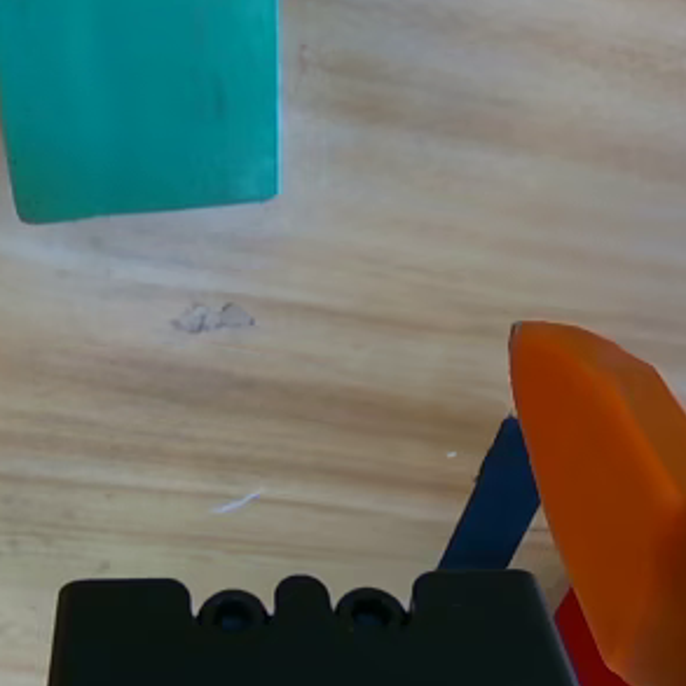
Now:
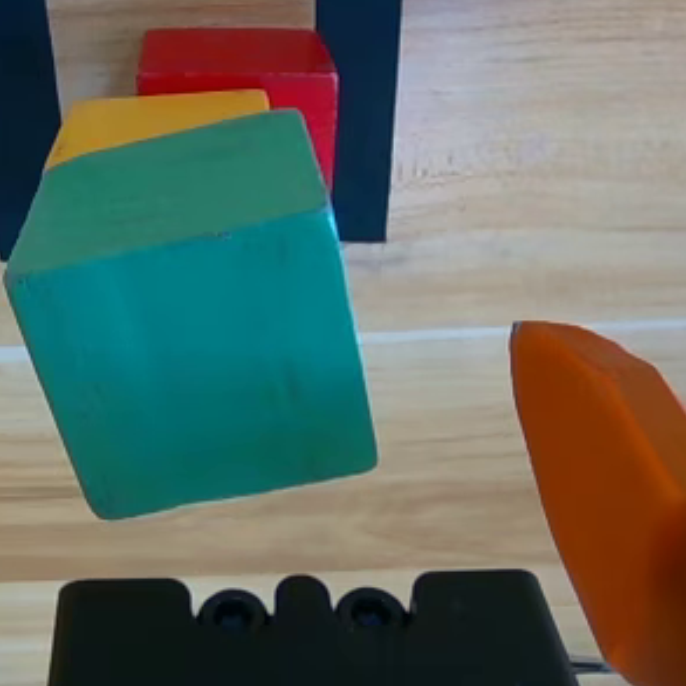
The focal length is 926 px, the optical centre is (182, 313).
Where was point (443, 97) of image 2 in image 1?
out of view
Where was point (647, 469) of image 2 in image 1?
on the gripper
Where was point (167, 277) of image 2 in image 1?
moved
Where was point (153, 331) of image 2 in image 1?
moved
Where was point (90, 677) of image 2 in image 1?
on the gripper
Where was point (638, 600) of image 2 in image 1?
on the gripper
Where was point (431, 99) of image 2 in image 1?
out of view
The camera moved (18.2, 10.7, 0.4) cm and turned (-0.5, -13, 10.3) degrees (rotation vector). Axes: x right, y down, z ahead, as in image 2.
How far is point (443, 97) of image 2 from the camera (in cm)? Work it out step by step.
Match in image 1: out of view, so can't triangulate
Estimated depth ≈ 22.2 cm
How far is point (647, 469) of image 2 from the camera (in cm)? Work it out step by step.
Match in image 1: it moves with the camera, so can't triangulate
Estimated depth ≈ 10.1 cm
